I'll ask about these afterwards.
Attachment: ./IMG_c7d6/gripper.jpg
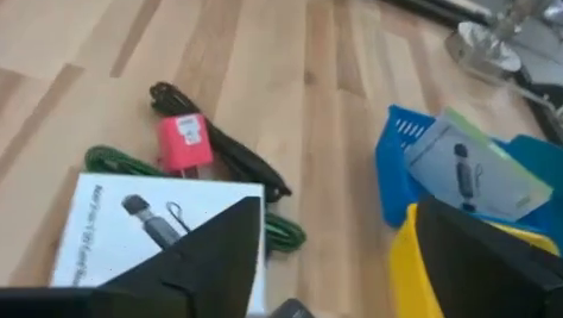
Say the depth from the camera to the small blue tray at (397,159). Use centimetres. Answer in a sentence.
I'd say 33.9 centimeters.
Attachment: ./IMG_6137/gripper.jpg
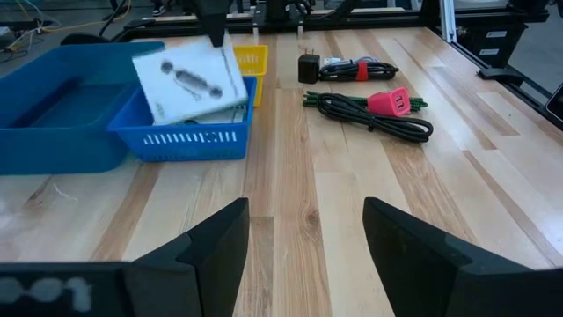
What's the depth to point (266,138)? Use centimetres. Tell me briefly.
Approximately 37.2 centimeters.
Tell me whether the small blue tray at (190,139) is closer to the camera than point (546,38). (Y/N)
Y
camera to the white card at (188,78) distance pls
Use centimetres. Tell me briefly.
Somewhere near 32.8 centimeters.
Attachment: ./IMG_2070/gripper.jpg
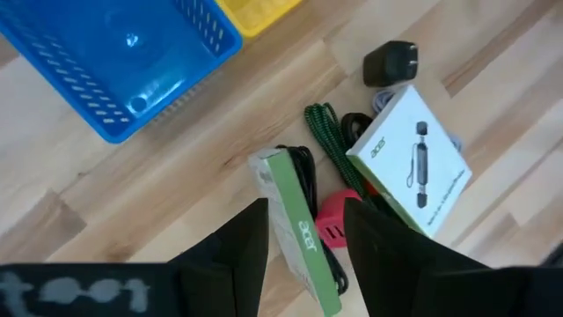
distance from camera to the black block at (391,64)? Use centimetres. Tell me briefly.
Estimated at 24.2 centimeters.
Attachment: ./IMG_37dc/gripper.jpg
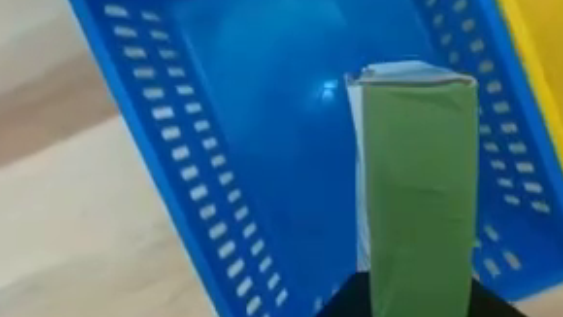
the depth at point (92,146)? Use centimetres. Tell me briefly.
Somewhere near 26.1 centimeters.
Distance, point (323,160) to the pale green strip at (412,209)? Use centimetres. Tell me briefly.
approx 16.9 centimeters
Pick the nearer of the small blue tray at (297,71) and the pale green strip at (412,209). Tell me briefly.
The pale green strip.
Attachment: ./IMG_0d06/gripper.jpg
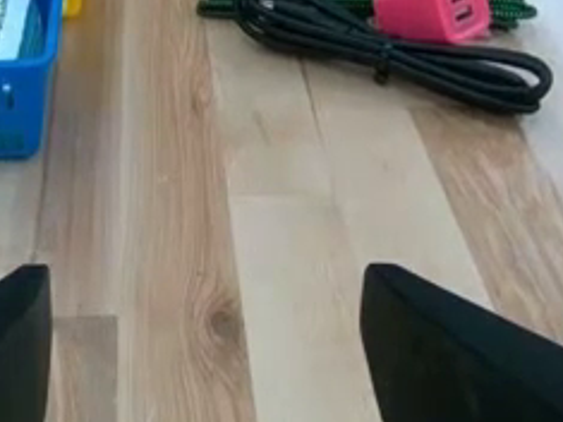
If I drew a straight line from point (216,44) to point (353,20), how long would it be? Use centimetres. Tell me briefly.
Just about 7.1 centimeters.
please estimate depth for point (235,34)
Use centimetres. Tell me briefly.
About 41.1 centimeters.
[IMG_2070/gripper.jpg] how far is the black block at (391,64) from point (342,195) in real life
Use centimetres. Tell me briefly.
Best guess: 12.1 centimeters.
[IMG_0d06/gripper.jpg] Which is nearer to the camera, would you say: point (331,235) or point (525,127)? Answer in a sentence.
Point (331,235) is closer.
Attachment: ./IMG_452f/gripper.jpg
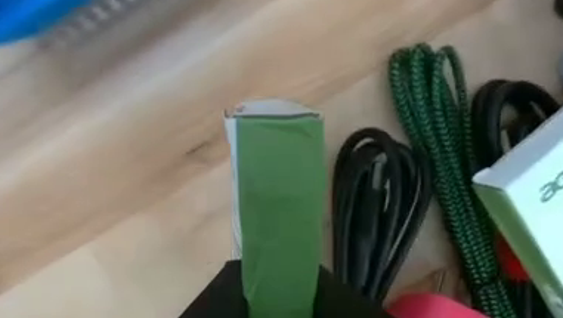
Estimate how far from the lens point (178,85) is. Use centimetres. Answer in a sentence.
The camera is 19.5 centimeters from point (178,85).
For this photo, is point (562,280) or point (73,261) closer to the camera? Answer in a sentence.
Point (562,280) is in front.
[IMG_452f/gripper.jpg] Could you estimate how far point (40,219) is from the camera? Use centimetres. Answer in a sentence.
It's about 19.6 centimeters away.
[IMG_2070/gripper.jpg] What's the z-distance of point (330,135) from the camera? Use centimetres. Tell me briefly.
Looks like 26.0 centimeters.
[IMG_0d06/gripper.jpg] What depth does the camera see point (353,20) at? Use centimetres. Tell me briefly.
38.9 centimeters.
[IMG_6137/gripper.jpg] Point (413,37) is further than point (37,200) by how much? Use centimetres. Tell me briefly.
34.0 centimeters farther.
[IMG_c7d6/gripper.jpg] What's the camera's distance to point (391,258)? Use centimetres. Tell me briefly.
33.0 centimeters or so.
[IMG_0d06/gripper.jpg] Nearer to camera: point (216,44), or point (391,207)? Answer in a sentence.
It's point (391,207).
